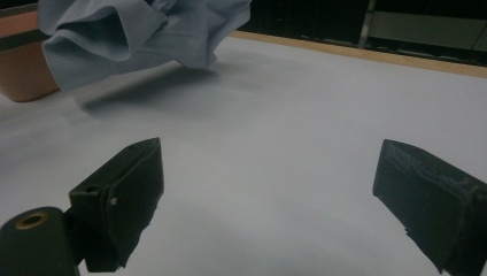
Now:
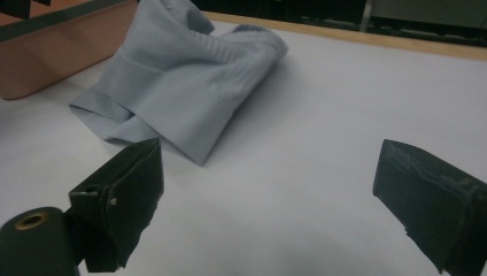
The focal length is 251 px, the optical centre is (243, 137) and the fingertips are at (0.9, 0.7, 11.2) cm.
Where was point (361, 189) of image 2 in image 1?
[359, 192]
